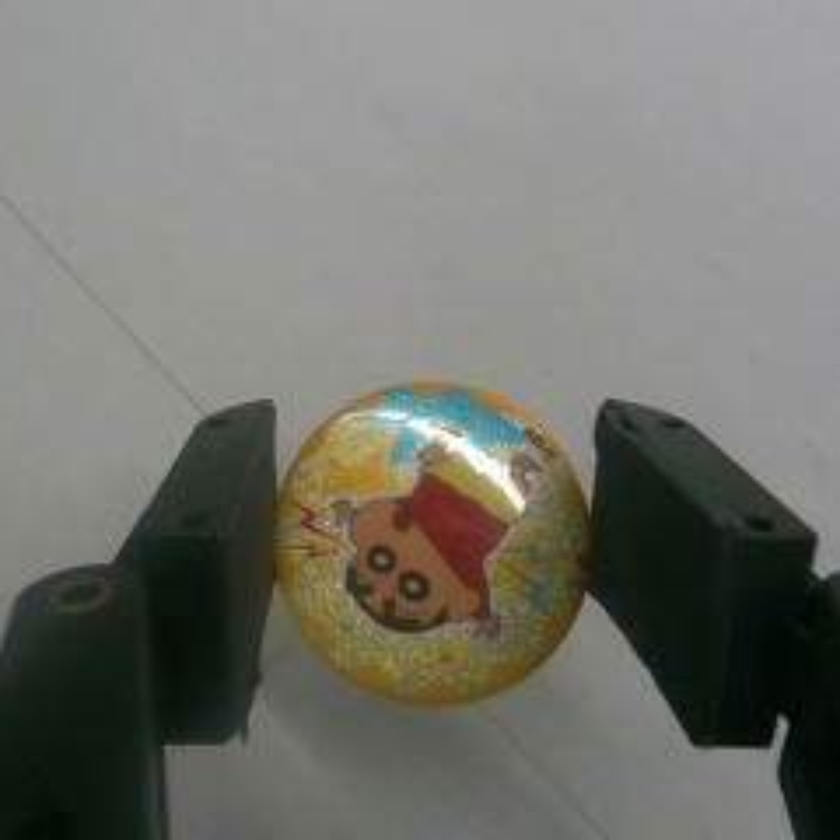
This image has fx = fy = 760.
| the round cartoon badge width | 3.5 centimetres |
| the round cartoon badge z distance from camera | 8.4 centimetres |
